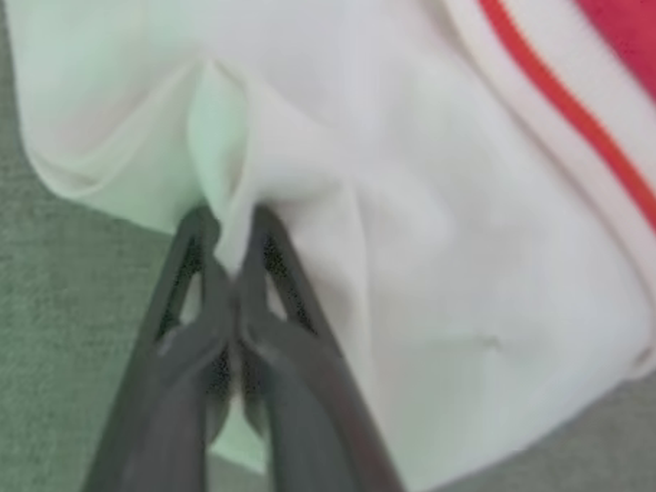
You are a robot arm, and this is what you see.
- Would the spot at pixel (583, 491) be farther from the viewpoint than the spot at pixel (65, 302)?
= Yes.
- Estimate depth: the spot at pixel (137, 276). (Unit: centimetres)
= 11.2
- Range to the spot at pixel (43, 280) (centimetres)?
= 10.8
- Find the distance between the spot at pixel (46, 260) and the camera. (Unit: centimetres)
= 10.7
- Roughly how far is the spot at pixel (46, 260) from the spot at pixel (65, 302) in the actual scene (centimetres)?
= 0.7
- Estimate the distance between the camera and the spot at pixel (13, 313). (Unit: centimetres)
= 10.8
